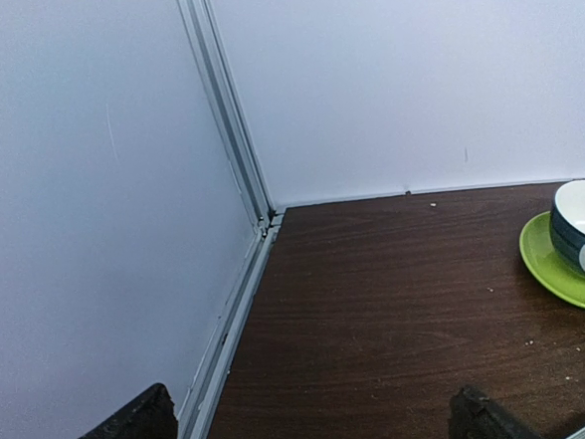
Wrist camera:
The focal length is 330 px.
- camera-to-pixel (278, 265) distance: 377 millimeters
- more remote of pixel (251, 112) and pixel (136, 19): pixel (251, 112)
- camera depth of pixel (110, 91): 243 millimeters
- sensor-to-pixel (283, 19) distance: 378 millimeters
